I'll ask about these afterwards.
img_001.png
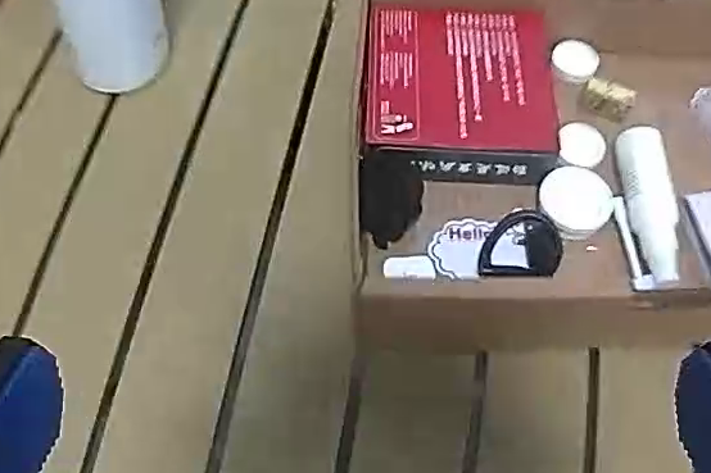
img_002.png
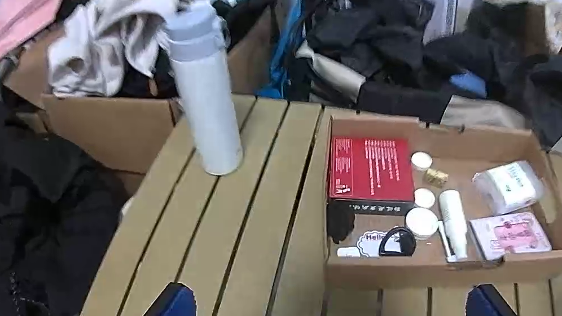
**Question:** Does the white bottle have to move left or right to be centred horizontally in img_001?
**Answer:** Left

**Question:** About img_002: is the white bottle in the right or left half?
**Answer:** Right

